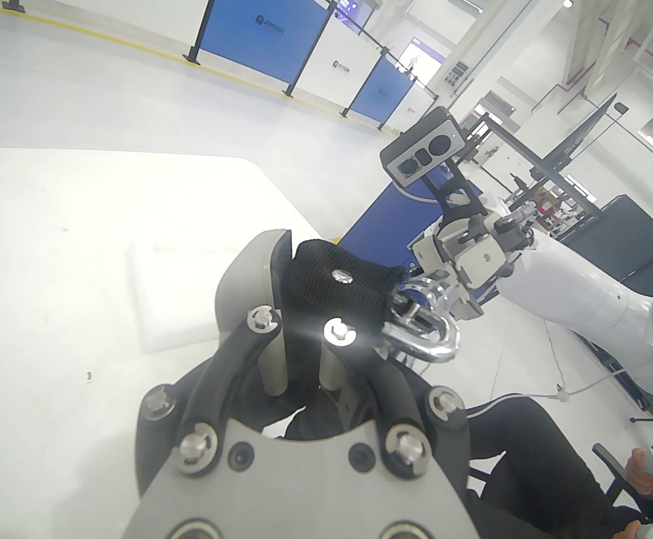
[request] Which one is less deep in the scene, the spot at pixel [605, 215] or the spot at pixel [571, 36]?
A) the spot at pixel [571, 36] B) the spot at pixel [605, 215]
[reply] B
[request] Judging by depth only, is the spot at pixel [573, 86] nearer to the viewer than the spot at pixel [352, 377]?
A) No B) Yes
[reply] A
[request] Estimate how far from the lens the spot at pixel [458, 22] is.
A) 2.36 m B) 4.68 m
[reply] B
[request] Would you say the spot at pixel [351, 293] or the spot at pixel [511, 9] is farther from the camera?
A) the spot at pixel [511, 9] B) the spot at pixel [351, 293]
[reply] A
[request] I'd like to know the distance between the spot at pixel [571, 36] and the spot at pixel [605, 215].
A) 4.84 m B) 9.65 m
[reply] A
